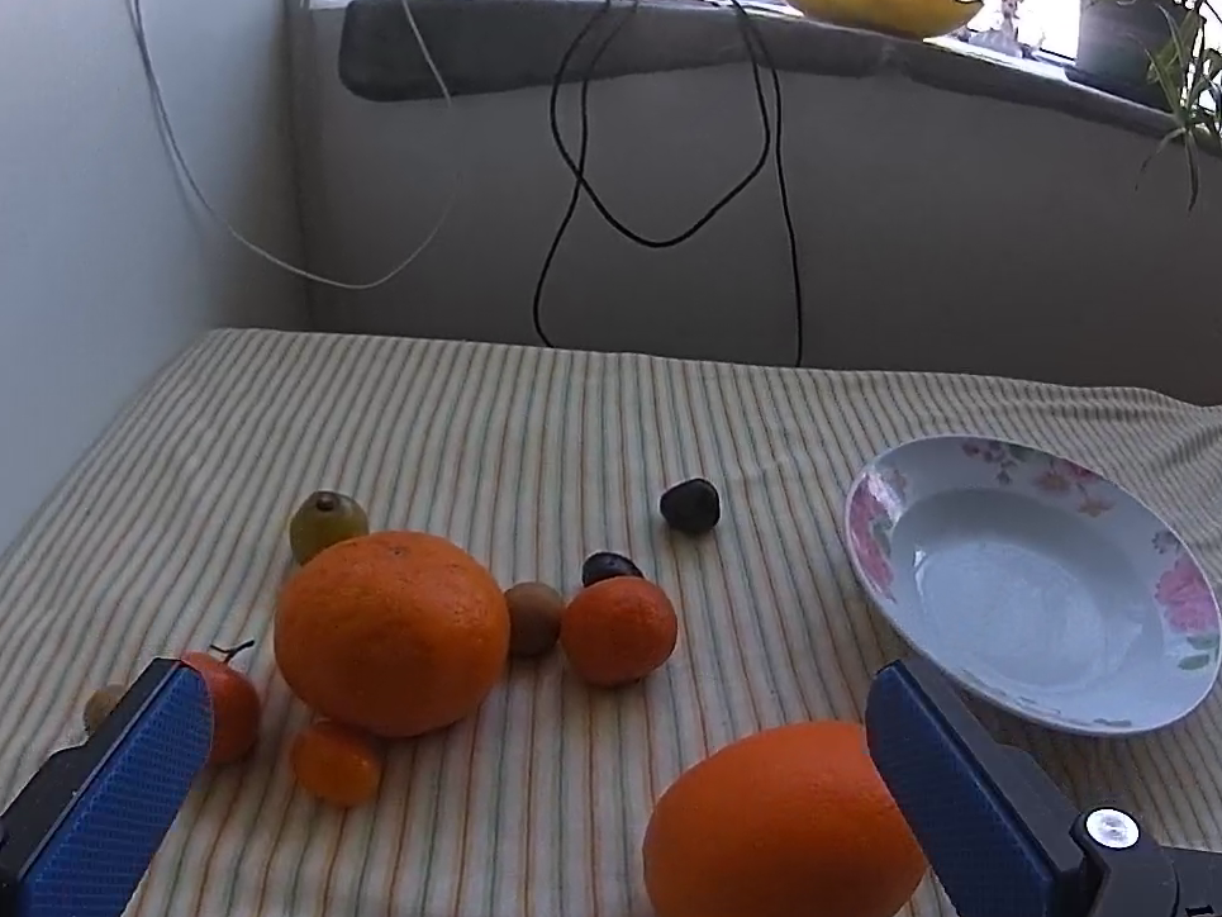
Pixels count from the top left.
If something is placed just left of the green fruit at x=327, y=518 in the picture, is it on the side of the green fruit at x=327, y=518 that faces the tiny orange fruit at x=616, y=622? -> no
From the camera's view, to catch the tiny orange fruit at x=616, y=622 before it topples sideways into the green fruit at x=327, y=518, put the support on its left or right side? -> left
